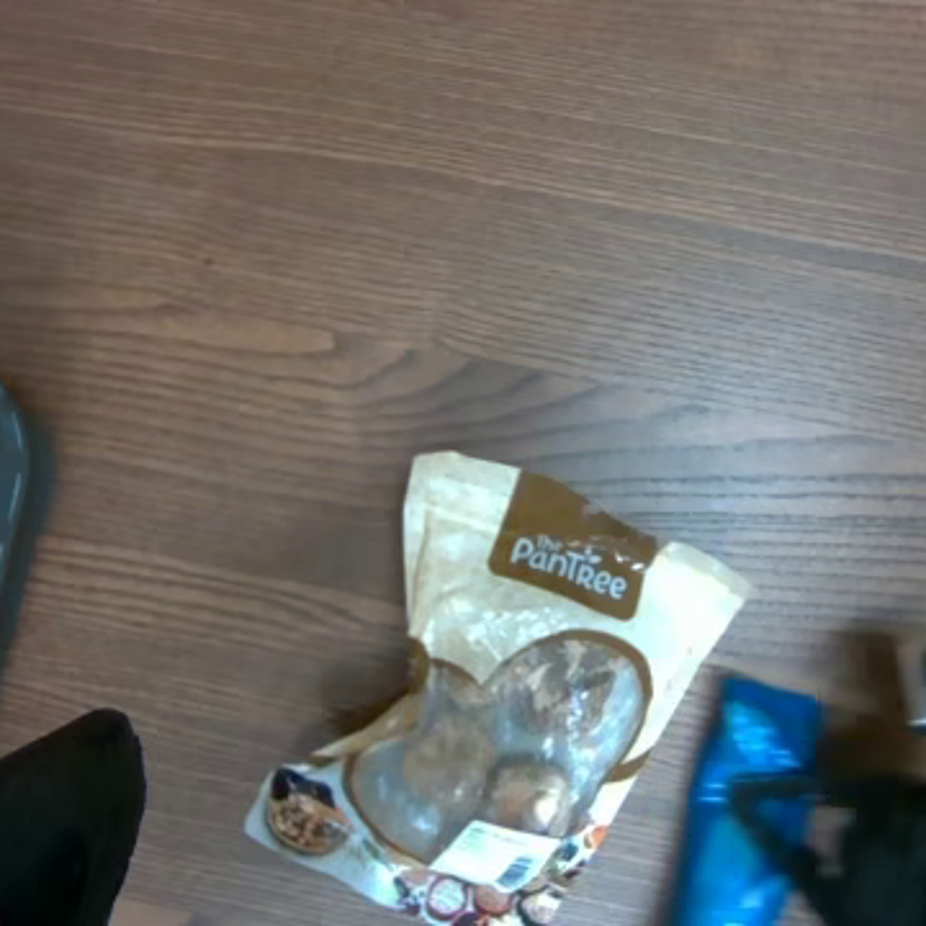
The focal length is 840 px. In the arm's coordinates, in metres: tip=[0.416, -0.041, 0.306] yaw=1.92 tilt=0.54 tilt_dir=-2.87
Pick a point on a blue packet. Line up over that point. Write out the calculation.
Blue packet: at (765, 734)
Spot straight below the gripper: (538, 597)
Error right in the image ≈ 0.110 m
Error up in the image ≈ -0.067 m
Image right, in the arm's axes = (cos(yaw), sin(yaw)) = (cos(1.92), sin(1.92)) = (-0.342, 0.940)
Image up, in the arm's axes = (-sin(yaw), cos(yaw)) = (-0.940, -0.342)
Move = error right × image right + error up × image up = 0.110 × (-0.342, 0.940) + (-0.067) × (-0.940, -0.342) = (0.025, 0.126) m
Goal = tip + move = (0.416, -0.041) + (0.025, 0.126) = (0.441, 0.085) m
Distance to move = √(0.025² + 0.126²) = 0.128 m
Lined up already (within 0.02 m)? 0.128 ≥ 0.02, so no
